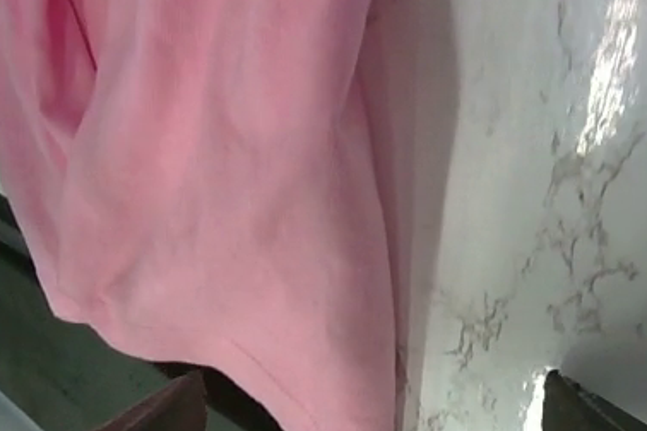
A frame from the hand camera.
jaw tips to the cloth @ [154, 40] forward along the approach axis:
8.1 cm
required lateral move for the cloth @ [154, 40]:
left
